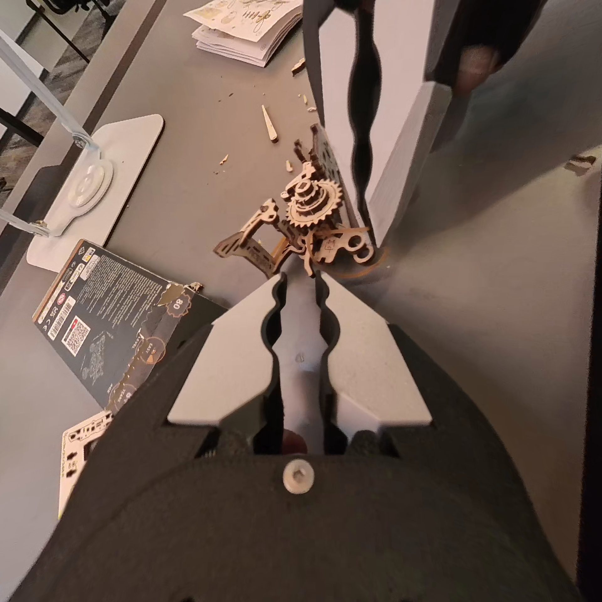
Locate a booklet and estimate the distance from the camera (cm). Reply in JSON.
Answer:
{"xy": [247, 29], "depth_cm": 26.5}

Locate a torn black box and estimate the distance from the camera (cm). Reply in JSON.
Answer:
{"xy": [107, 312], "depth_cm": 19.7}

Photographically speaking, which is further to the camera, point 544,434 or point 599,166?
point 599,166

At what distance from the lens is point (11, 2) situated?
3.126 meters

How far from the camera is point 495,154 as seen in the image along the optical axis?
0.149m

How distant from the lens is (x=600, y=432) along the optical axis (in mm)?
101

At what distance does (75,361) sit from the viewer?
19.3 cm

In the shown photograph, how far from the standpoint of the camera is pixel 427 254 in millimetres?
146

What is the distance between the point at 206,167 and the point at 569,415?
312 millimetres

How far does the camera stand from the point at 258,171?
0.731 feet

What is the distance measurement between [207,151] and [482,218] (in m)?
0.256

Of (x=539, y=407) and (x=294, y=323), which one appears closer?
(x=539, y=407)

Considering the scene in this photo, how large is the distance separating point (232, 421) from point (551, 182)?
0.190 metres

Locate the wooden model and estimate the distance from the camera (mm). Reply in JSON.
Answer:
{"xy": [312, 202], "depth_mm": 134}

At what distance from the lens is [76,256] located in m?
0.248

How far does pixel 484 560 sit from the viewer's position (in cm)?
4.0

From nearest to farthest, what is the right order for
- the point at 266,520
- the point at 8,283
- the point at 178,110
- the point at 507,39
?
1. the point at 266,520
2. the point at 507,39
3. the point at 178,110
4. the point at 8,283

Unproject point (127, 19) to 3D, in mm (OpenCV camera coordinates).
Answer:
(-346, -562, 504)

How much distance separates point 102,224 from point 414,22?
334 millimetres

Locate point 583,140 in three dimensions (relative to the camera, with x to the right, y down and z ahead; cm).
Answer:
(14.9, -8.4, 13.3)
